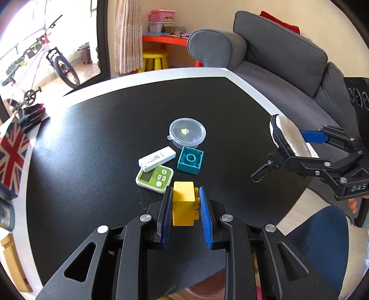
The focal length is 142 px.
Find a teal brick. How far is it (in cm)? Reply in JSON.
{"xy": [190, 159], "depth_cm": 20.9}
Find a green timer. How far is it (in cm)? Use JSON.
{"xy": [155, 179], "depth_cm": 19.2}
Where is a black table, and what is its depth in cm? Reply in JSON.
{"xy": [92, 138], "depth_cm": 22.5}
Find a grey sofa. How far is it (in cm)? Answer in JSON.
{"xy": [288, 69], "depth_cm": 68.4}
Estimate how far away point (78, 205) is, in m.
0.155
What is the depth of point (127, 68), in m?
1.030
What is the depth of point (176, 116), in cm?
28.3
